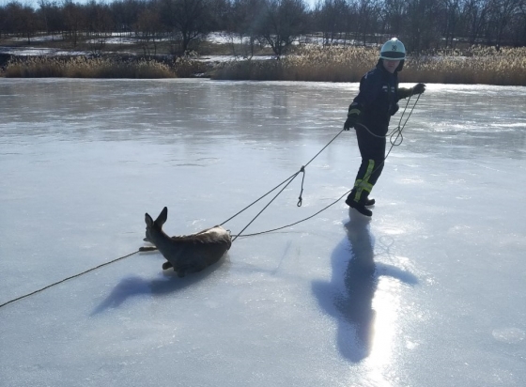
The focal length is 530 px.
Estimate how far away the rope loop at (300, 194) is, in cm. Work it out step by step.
Opposite edges: (302, 166), (300, 206)
Actual size ≈ 30.9 cm
Apparent size = √((302 - 300)² + (206 - 166)²) = 40 px
Distance = focal length × actual size / apparent size = 530 × 30.9 / 40 = 409.4 cm
